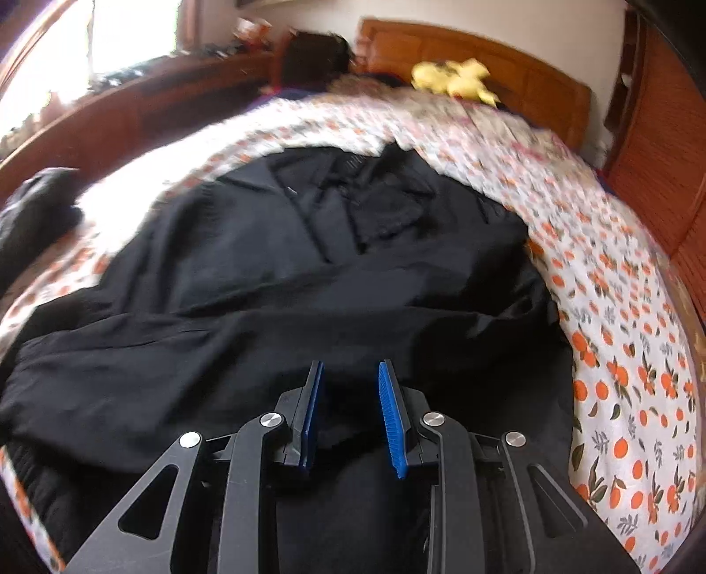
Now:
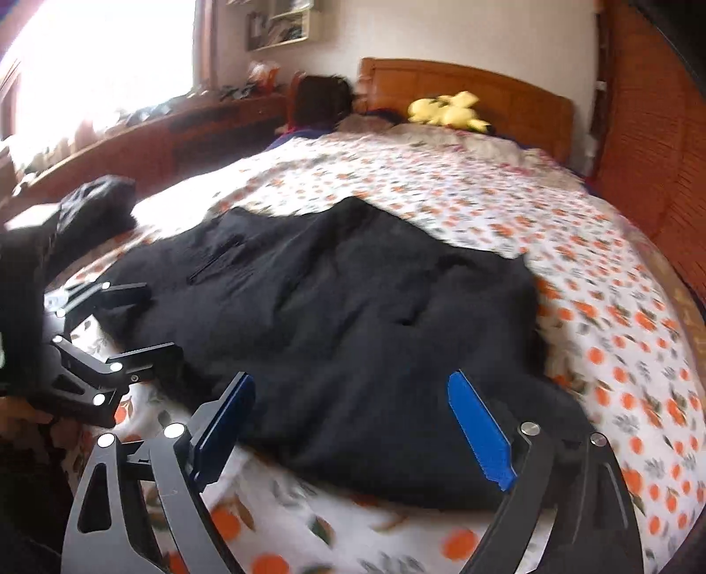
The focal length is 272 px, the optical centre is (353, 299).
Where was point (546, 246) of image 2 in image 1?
[578, 273]
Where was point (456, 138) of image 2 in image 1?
[462, 110]
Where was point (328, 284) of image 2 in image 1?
hidden
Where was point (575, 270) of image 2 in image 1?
[608, 312]
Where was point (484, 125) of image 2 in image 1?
[493, 99]
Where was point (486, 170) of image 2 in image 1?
[499, 152]
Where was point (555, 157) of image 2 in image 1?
[567, 143]
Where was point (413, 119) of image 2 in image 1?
[415, 85]
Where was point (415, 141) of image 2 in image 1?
[417, 110]
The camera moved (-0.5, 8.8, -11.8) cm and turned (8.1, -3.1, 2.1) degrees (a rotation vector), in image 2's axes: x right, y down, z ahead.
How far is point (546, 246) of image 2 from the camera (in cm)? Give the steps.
Same point in image 1: (578, 273)
Lens distortion: too large to triangulate
Estimated depth ≈ 40.7 cm
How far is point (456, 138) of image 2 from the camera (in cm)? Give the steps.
Same point in image 1: (462, 110)
Lens distortion: too large to triangulate
Estimated depth ≈ 119.3 cm
